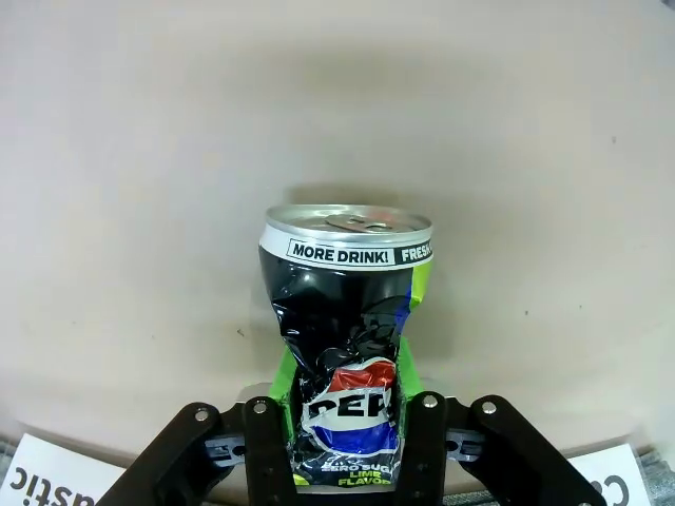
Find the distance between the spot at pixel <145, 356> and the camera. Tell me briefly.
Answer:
It's roughly 163 mm from the lens.
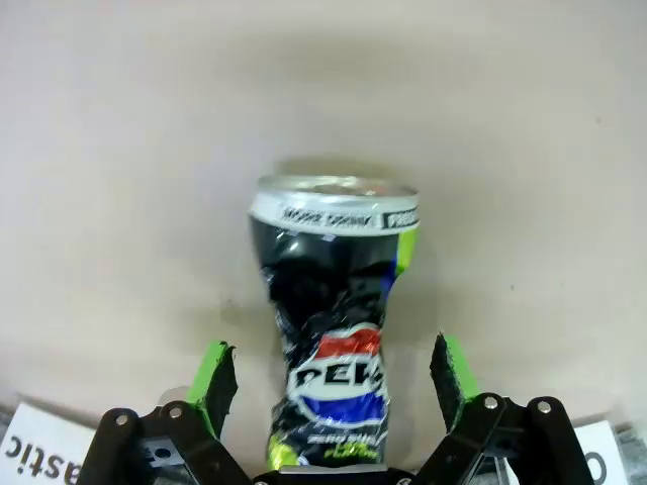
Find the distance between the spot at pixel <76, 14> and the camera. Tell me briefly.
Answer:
It's roughly 112 mm from the lens.
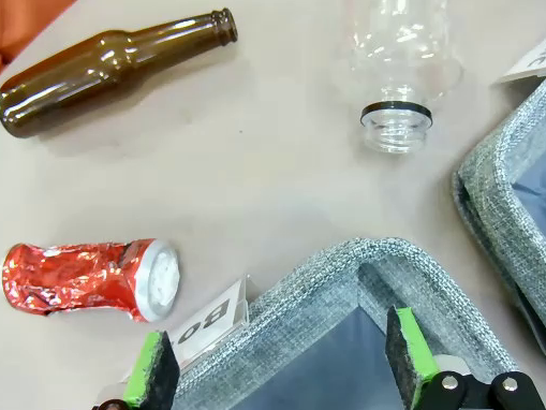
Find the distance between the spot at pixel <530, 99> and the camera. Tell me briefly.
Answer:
It's roughly 165 mm from the lens.
